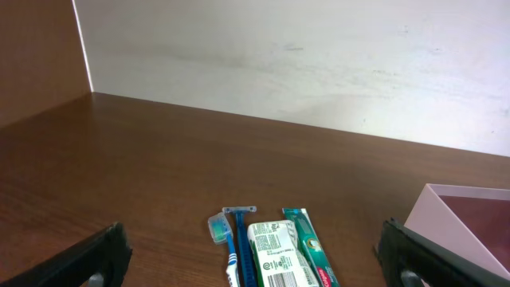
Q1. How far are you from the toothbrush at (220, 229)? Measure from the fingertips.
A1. roughly 0.225 m

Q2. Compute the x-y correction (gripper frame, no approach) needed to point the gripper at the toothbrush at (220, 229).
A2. left: 0.040 m, then down: 0.154 m

